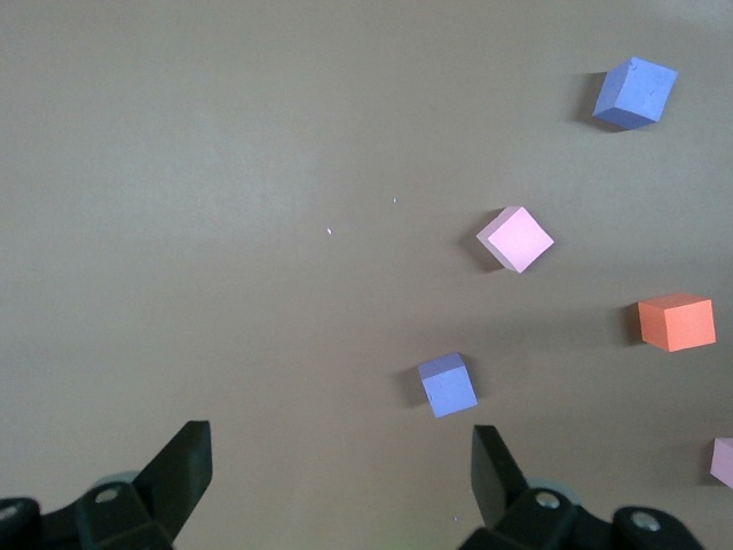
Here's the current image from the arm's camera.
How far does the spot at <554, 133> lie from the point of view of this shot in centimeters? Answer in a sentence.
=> Looking through the camera, the spot at <554, 133> is about 60.5 cm away.
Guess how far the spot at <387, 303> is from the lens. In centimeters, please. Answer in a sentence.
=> The distance from the camera to the spot at <387, 303> is 63.5 cm.
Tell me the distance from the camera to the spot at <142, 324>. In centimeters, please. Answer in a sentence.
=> In camera coordinates, the spot at <142, 324> has a depth of 63.8 cm.
